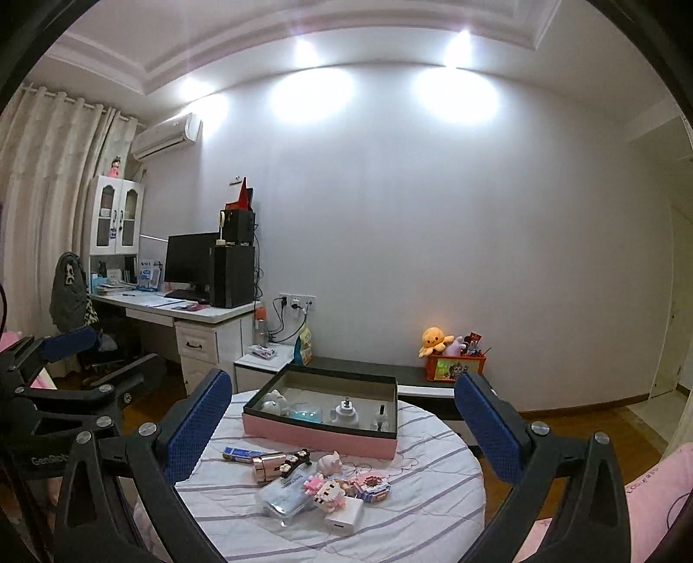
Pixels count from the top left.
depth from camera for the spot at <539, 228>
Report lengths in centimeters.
131.7
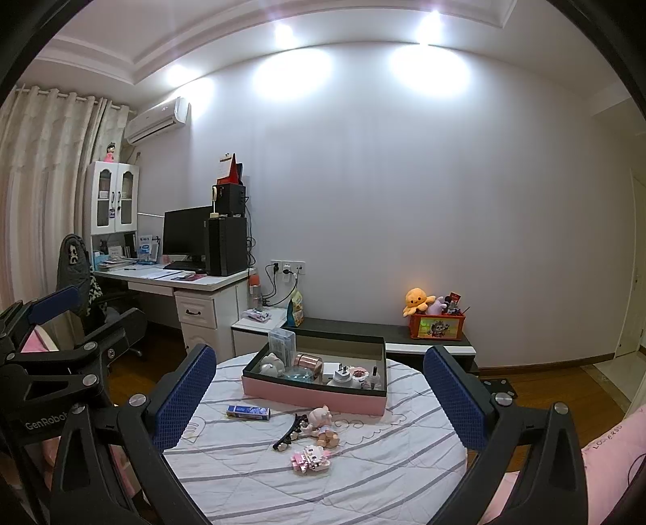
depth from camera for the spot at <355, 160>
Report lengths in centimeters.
144.7
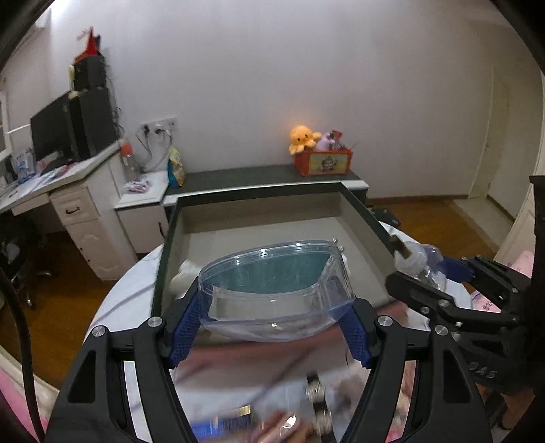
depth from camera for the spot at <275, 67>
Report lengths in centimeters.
95.4
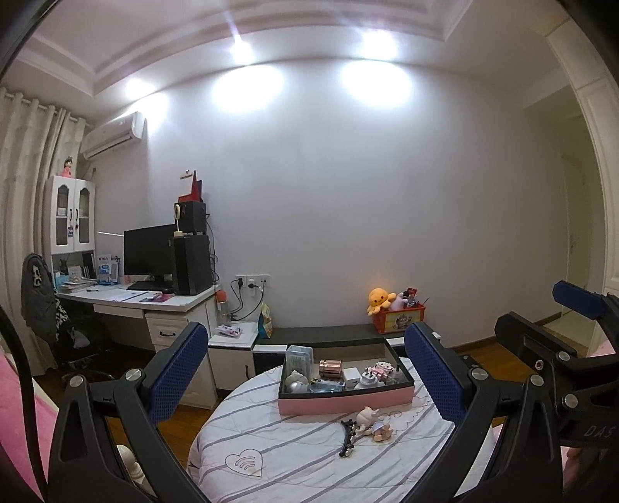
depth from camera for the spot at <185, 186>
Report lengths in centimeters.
133.8
